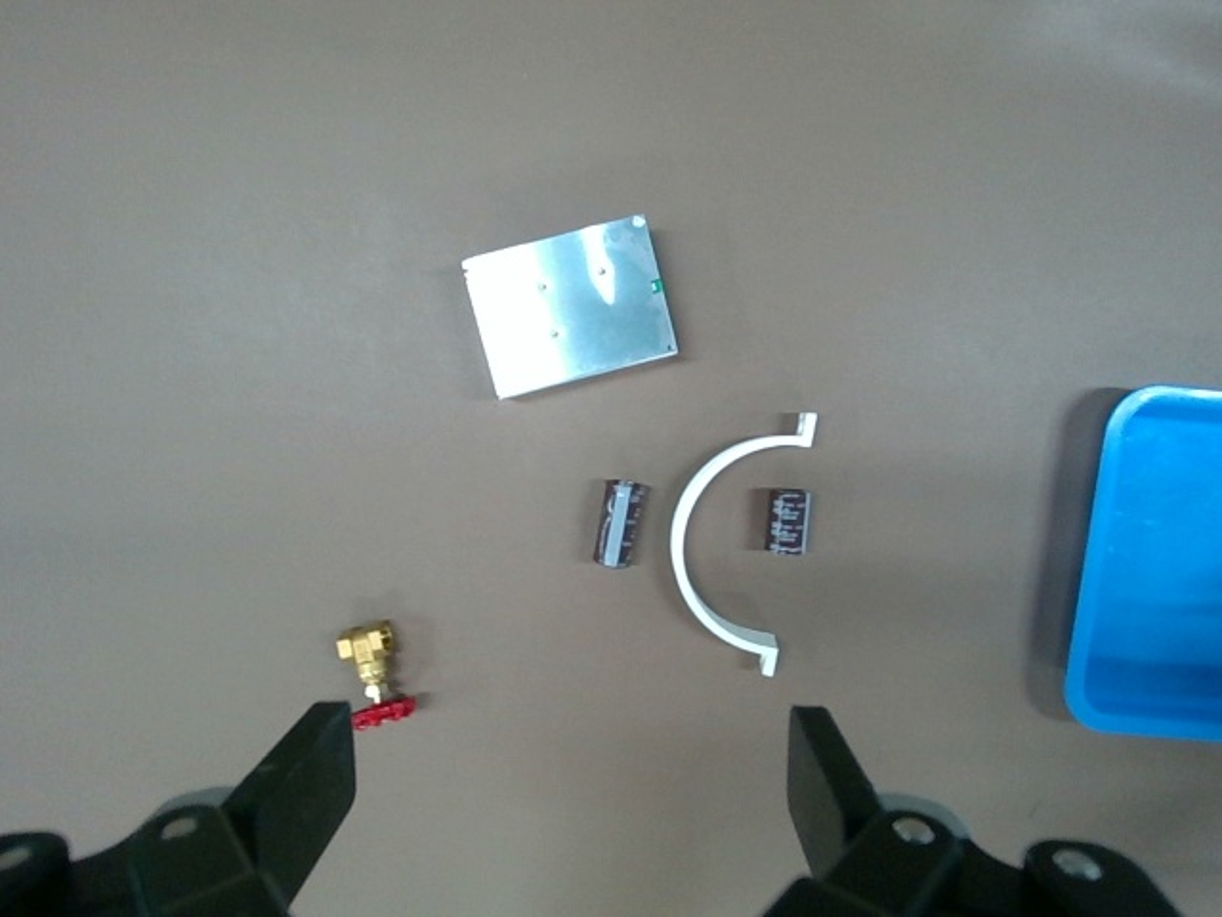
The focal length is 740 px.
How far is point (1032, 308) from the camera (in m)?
0.555
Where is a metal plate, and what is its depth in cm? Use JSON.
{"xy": [569, 306], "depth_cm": 51.5}
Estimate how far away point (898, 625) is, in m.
0.579
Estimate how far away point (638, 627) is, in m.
0.577
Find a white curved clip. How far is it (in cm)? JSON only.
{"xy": [757, 640], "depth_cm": 55.8}
